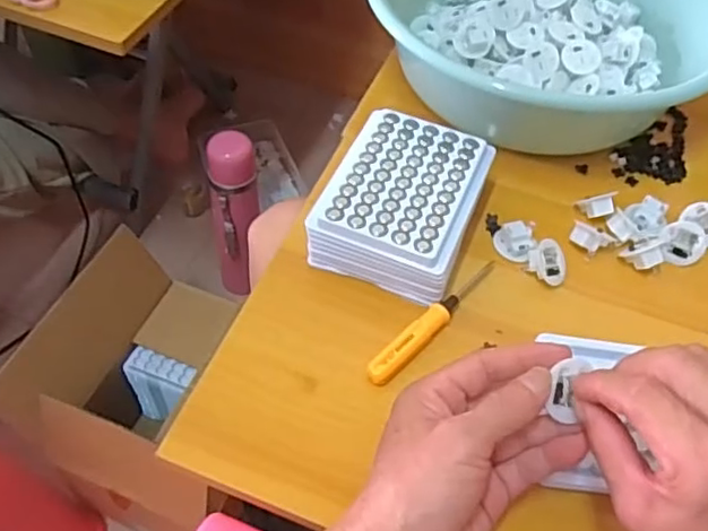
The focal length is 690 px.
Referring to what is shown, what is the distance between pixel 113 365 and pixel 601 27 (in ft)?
2.03

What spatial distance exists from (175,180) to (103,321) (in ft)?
1.23

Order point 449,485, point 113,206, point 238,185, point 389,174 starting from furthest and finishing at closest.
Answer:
point 113,206 > point 238,185 > point 389,174 > point 449,485

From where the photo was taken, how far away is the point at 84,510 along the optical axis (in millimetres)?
788

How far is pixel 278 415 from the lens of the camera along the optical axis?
1.382 ft

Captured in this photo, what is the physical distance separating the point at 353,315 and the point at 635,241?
0.21 m

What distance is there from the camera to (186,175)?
111.4 cm

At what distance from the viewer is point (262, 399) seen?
42.6 cm

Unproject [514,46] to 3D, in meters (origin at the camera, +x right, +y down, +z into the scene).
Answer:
(0.137, -0.188, 0.594)

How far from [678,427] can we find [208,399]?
26.0cm

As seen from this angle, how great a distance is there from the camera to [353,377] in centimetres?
43.8

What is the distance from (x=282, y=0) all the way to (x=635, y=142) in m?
0.73

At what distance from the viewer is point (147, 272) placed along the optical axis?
838 millimetres

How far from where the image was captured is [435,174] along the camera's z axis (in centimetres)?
47.7

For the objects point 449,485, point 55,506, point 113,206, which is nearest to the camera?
point 449,485

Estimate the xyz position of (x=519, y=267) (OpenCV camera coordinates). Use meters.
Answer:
(0.117, 0.001, 0.490)

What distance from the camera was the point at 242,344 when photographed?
0.45 metres

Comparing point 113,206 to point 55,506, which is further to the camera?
point 113,206

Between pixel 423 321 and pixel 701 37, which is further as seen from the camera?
pixel 701 37

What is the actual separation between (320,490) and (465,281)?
6.96 inches

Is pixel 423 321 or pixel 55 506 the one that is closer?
pixel 423 321

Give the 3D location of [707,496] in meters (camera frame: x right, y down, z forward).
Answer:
(0.140, 0.092, 0.275)

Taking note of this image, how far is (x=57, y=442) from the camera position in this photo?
69.9 centimetres
